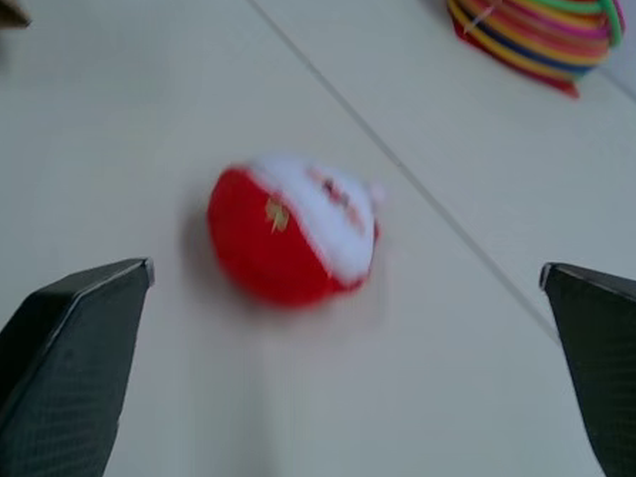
**Question:** How far does the surface at (x=181, y=194) lie from the point of view of this shot? Give it in centimetres. Number only.
**Answer:** 22.7

**Question:** Which has the larger depth value, the surface at (x=177, y=269) or the surface at (x=595, y=40)?
**Answer:** surface at (x=595, y=40)

**Question:** At what distance from the camera does the surface at (x=302, y=440) appear? Give it in centimetres. Number only.
**Answer:** 17.9

**Question:** Find out if the surface at (x=289, y=264) is farther than 13 cm from the camera
**Answer:** Yes.

**Question:** When you look at this photo, can you tell me which of the two, the surface at (x=615, y=97) or the surface at (x=561, y=61), is positioned farther away from the camera that took it?
**Answer:** surface at (x=615, y=97)

